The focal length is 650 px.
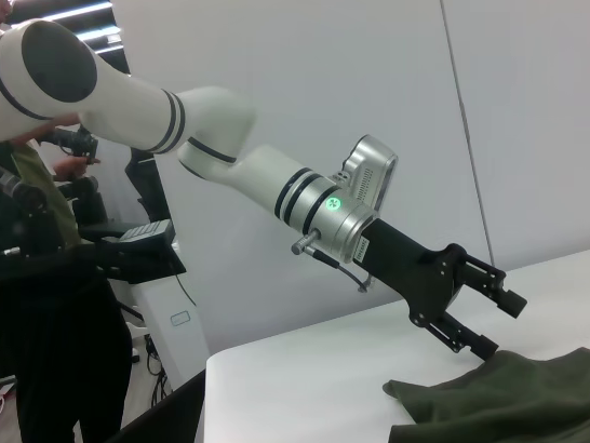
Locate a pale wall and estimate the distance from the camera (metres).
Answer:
(308, 76), 0.824 metres

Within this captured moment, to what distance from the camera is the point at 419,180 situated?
2.817ft

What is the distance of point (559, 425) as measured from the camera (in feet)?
1.492

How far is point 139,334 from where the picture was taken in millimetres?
2953

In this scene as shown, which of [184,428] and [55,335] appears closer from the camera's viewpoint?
[184,428]

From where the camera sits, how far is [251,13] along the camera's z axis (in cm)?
80.7

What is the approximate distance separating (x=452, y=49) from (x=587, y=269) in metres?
0.320

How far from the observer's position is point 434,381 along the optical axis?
1.933 feet

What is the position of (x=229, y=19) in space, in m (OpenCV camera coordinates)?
(-0.079, -0.246, 0.806)

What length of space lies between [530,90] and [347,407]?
504 millimetres

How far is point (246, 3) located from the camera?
2.640ft

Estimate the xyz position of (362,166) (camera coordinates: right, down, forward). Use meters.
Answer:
(0.065, -0.053, 0.631)

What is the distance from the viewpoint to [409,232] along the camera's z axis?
2.853 feet

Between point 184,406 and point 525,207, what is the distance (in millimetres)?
516

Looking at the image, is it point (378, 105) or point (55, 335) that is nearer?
point (378, 105)

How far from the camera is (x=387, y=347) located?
0.705 m

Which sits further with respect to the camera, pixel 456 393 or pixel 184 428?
pixel 184 428

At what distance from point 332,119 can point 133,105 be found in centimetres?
32.4
